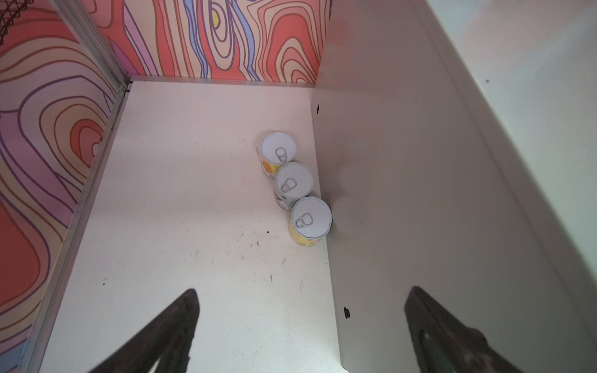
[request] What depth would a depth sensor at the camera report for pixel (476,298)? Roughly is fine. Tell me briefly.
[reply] The range from the camera to pixel (476,298) is 117 mm.
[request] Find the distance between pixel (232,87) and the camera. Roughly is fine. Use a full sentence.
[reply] In this image, the depth of pixel (232,87) is roughly 570 mm.
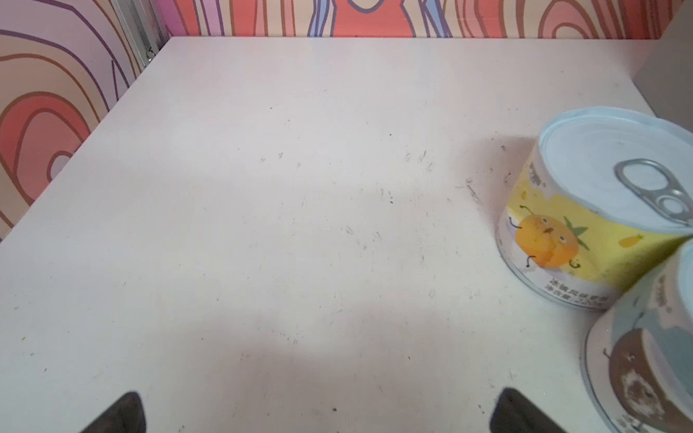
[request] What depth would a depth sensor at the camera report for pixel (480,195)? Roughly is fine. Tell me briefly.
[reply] The range from the camera to pixel (480,195) is 238 mm.
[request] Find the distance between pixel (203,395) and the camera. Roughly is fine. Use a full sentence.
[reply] In this image, the depth of pixel (203,395) is roughly 161 mm.
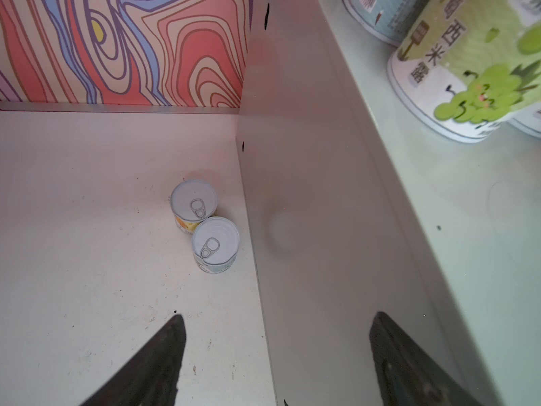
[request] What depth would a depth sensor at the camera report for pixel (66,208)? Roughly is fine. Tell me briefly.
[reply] The range from the camera to pixel (66,208) is 390 mm.
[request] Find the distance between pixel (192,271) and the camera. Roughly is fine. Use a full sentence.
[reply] In this image, the depth of pixel (192,271) is roughly 392 mm.
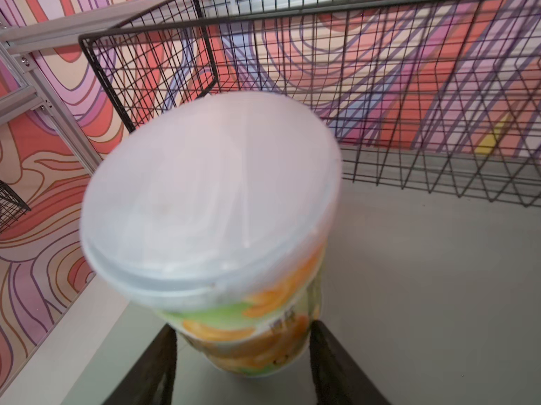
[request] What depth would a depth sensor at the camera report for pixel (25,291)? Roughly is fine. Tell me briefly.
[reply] The range from the camera to pixel (25,291) is 465 mm.
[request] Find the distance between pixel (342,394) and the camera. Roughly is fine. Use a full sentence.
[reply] In this image, the depth of pixel (342,394) is roughly 70 mm.
